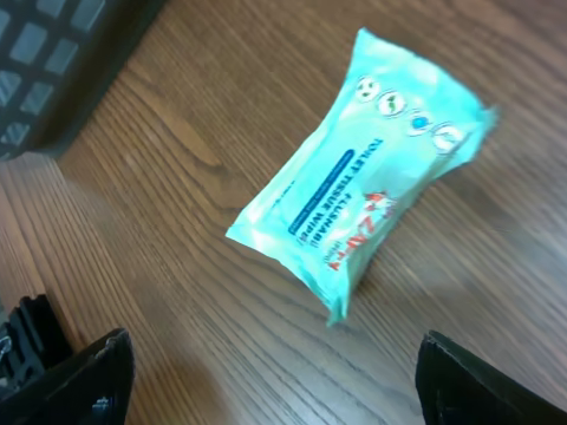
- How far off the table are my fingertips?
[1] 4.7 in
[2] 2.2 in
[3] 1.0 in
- [1]
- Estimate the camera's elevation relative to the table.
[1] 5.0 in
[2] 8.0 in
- [2]
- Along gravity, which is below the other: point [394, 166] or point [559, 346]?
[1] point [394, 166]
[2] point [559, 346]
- [2]
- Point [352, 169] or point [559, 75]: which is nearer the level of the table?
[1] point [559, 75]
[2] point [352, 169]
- [1]
